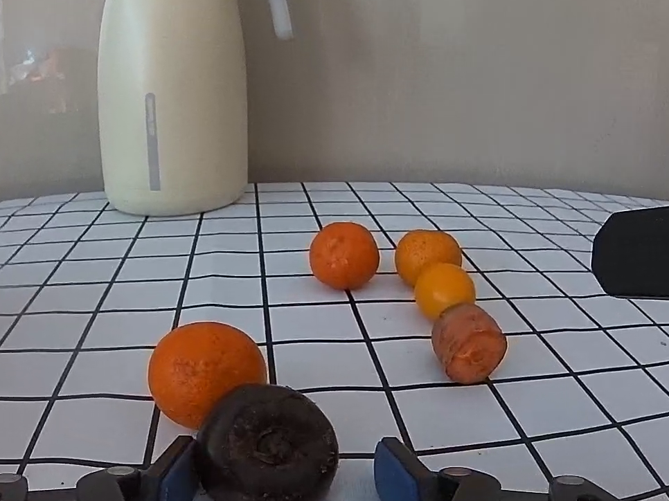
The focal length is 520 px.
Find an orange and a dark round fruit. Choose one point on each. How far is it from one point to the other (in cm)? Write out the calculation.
Orange: pixel (198, 362), depth ≈ 16.6 cm
Dark round fruit: pixel (267, 450), depth ≈ 14.2 cm
Difference across the image ≈ 3.3 cm
Depth difference = 16.6 − 14.2 = 2.4 cm
Total distance = √(difference across the image² + depth difference²) = √(3.3² + 2.4²) = 4.1 cm
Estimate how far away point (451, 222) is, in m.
0.411
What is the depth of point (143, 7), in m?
0.338
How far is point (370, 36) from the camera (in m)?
0.477
